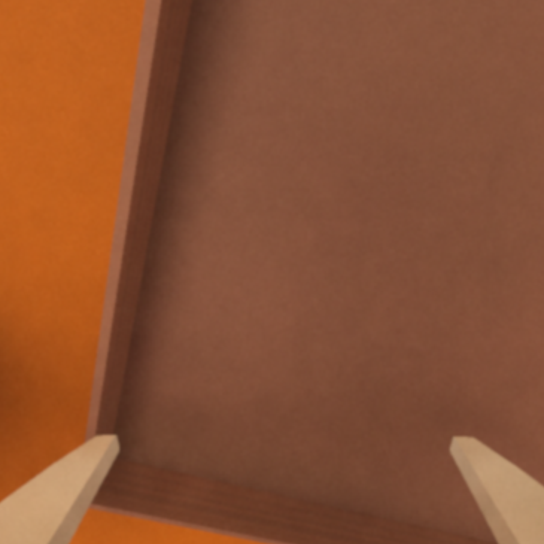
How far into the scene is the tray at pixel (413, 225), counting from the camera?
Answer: roughly 8.6 cm
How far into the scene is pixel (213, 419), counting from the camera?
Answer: roughly 10.7 cm
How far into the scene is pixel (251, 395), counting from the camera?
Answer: roughly 10.4 cm
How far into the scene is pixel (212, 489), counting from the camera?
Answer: roughly 11.3 cm
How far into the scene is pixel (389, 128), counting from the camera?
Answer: roughly 7.9 cm
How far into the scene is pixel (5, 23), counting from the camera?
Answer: roughly 7.8 cm
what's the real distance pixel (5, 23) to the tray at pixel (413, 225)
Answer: roughly 9.3 cm
